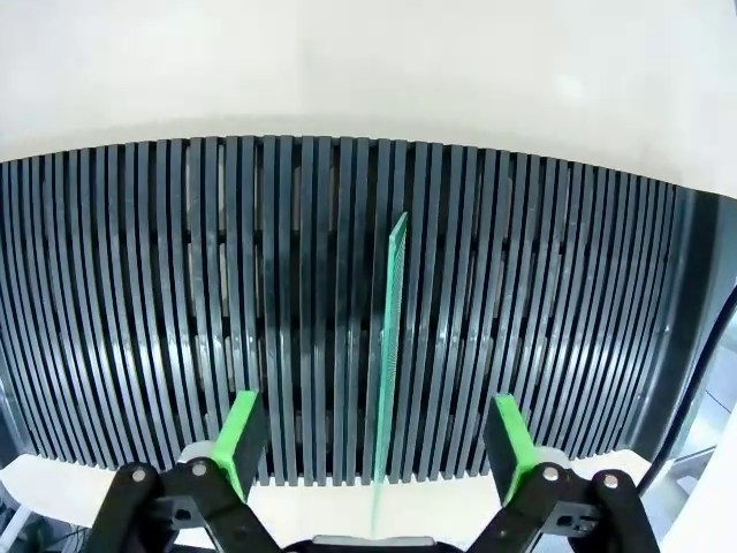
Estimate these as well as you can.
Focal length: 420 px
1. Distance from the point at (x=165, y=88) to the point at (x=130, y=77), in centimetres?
2.1 cm
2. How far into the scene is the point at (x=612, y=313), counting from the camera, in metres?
0.200 m
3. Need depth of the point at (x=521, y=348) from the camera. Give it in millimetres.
202 mm
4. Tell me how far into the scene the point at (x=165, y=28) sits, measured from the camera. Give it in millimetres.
155 mm
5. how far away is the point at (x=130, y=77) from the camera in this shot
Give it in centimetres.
16.0 cm
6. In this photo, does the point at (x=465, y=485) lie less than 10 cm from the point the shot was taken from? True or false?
false
